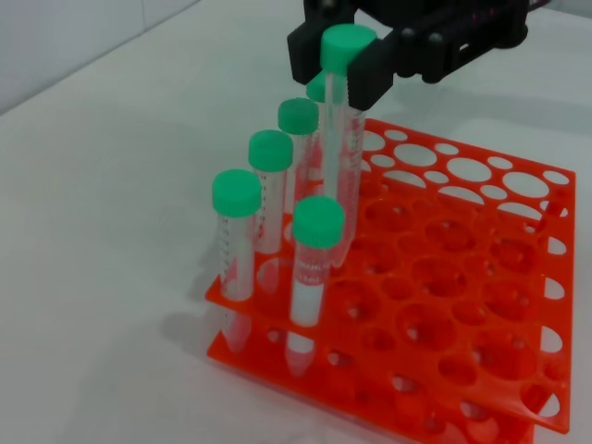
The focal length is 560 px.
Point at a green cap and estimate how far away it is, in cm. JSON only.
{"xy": [319, 217], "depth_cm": 22.2}
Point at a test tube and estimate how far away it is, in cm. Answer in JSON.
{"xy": [237, 187], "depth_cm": 23.2}
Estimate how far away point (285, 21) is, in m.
0.674
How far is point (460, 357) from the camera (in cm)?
25.5
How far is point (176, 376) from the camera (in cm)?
29.8
